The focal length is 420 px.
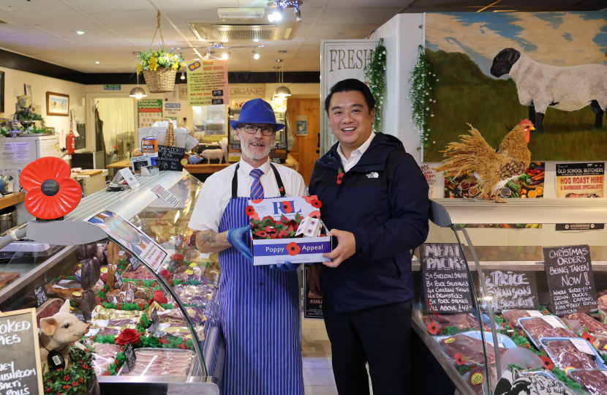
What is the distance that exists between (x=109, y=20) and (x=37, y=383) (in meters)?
5.84

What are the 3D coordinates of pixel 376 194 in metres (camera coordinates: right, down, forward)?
(0.32, -0.01, 1.84)

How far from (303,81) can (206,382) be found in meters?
11.3

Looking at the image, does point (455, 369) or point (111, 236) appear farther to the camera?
point (455, 369)

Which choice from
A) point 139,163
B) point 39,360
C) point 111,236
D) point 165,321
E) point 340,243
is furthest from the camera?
point 139,163

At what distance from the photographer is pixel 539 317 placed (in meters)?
2.07

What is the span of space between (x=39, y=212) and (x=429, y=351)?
1.76 metres

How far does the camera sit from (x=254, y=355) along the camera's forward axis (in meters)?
1.93

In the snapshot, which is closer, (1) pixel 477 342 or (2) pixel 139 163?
(1) pixel 477 342

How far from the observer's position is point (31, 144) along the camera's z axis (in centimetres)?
766

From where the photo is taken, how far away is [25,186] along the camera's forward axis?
125 centimetres

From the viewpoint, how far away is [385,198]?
1849 millimetres

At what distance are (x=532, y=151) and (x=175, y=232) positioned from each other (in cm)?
356

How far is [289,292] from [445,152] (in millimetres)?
1057

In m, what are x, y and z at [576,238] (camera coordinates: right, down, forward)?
(1.37, 0.21, 2.10)

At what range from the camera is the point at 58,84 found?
10.6m

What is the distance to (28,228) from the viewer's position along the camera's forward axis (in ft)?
4.27

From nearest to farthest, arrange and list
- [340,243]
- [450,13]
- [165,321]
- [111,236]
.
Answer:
1. [111,236]
2. [340,243]
3. [165,321]
4. [450,13]

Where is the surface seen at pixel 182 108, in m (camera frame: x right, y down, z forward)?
(-3.51, -2.57, 12.14)

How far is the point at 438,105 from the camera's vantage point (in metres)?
4.20

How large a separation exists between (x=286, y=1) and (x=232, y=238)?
11.9ft

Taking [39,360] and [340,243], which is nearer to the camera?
[39,360]

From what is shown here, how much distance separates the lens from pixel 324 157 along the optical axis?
2.07 metres
